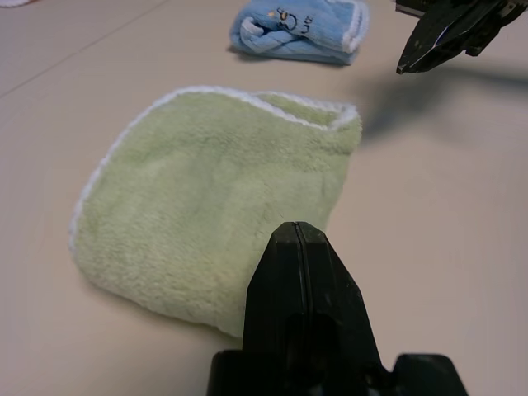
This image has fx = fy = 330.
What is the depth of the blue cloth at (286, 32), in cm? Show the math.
Real size ~ 14.8 cm
Edges: (230, 32), (365, 32)
Size in pixels = 365 - 230 = 135 px
Depth = focal length * real size / size in pixels = 330 * 14.8 / 135 = 36.2 cm
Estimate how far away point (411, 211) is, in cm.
21.6
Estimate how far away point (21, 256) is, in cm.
19.6
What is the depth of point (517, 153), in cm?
25.4
